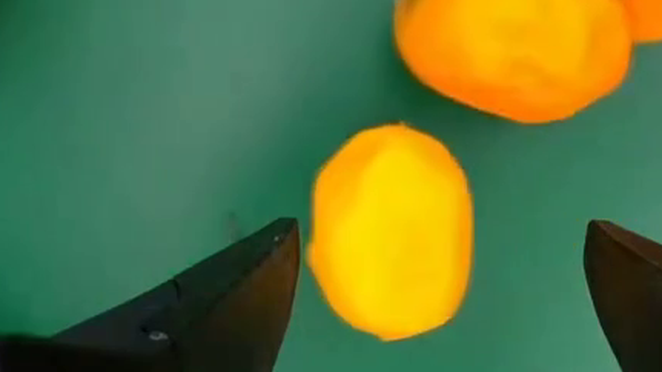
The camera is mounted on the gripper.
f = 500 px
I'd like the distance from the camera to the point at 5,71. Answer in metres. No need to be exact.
It's about 0.18m away.
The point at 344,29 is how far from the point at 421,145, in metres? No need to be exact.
Just about 0.06m.
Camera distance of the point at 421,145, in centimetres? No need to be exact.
The point at 421,145 sits about 15cm away.
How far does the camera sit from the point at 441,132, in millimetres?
Estimated at 194mm.
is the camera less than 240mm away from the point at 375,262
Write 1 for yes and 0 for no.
1
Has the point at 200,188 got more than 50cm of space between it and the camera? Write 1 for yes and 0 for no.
0
